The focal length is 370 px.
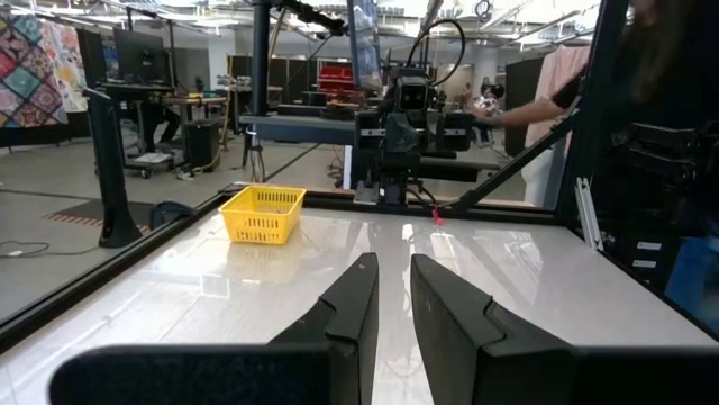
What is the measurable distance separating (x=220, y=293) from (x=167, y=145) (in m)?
4.741

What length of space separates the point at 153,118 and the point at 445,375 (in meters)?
4.983

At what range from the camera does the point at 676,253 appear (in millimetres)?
768

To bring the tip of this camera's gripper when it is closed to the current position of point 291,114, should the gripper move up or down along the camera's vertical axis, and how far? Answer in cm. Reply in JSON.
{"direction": "up", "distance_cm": 36.0}

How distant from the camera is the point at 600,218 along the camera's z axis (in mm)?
777

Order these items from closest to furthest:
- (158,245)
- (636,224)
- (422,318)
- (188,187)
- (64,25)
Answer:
(422,318), (158,245), (636,224), (188,187), (64,25)

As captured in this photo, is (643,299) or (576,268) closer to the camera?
(643,299)

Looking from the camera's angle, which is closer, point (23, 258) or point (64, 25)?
point (23, 258)

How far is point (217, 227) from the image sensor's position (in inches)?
26.19

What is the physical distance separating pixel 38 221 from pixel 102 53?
1808 millimetres

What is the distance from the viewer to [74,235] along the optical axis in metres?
2.787

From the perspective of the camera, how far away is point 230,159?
187.96 inches

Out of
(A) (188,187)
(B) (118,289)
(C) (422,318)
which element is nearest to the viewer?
(C) (422,318)

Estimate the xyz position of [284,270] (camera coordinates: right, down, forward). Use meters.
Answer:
(-0.111, 0.092, 0.520)

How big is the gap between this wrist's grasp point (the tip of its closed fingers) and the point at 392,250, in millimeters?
505

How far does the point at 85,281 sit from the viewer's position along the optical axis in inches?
17.21

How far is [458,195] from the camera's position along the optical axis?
115.1cm

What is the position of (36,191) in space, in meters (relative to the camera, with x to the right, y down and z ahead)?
(-3.270, -0.145, 3.608)

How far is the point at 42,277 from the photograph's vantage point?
7.250 ft

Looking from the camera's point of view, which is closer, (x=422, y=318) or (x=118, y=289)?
(x=422, y=318)

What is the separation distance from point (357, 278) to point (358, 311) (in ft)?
0.055

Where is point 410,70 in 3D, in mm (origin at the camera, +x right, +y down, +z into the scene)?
(81, -229, 612)

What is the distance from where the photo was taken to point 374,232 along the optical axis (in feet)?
2.259

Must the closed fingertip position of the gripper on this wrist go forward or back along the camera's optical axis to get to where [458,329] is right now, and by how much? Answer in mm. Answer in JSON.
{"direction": "back", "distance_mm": 42}

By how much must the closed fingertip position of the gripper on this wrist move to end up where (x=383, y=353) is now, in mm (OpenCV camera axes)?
(10, 125, 245)

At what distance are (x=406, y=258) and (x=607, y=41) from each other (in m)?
0.552

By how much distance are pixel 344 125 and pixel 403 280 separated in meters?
0.756
